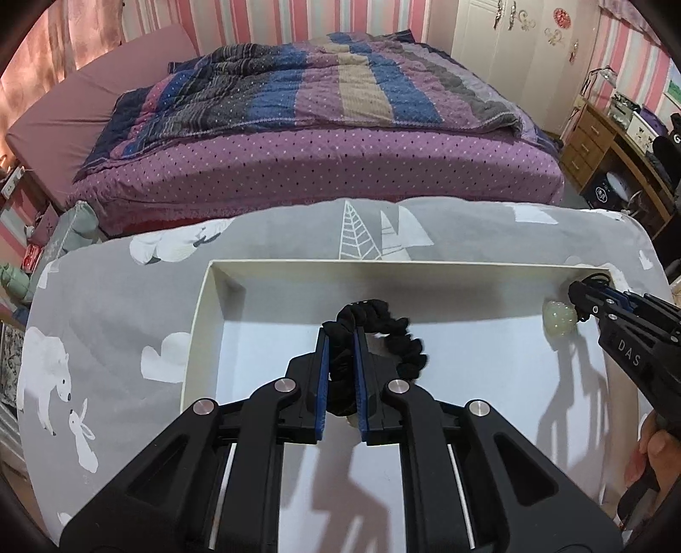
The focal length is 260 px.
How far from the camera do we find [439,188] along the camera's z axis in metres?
0.821

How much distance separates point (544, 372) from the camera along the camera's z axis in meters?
0.137

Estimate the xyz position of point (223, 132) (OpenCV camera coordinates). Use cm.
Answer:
(-39.0, -46.6, 73.0)

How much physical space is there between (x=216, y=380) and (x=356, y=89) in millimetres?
1001

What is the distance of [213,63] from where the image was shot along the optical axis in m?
1.004

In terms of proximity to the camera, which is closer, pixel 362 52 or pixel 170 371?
pixel 170 371

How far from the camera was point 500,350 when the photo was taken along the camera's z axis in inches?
5.83

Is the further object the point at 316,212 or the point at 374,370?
the point at 316,212

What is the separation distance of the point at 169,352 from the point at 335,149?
718mm

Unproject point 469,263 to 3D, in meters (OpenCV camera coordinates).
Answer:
(0.076, -0.005, 0.142)

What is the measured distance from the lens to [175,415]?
0.401 ft

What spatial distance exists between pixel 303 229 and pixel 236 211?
2.502ft

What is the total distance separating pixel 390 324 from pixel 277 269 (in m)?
0.070

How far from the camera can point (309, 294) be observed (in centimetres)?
15.6

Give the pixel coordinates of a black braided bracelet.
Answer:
[396, 336]

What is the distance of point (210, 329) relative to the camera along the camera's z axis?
0.138 m

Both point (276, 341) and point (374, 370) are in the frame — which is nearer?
point (374, 370)

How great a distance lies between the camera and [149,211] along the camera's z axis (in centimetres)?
78.8
